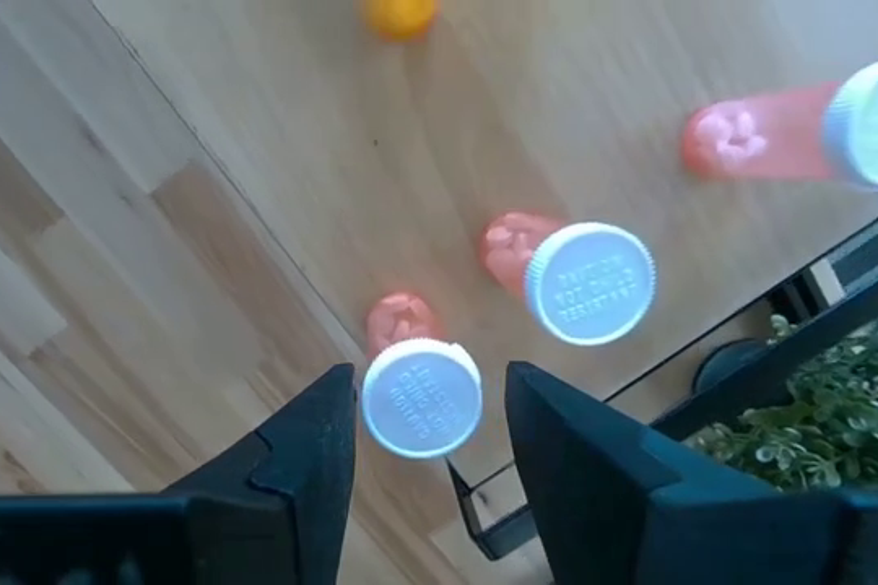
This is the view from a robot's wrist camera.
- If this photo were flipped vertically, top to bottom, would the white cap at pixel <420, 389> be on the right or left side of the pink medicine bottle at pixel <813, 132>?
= left
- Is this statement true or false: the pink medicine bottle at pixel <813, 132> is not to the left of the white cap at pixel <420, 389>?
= true
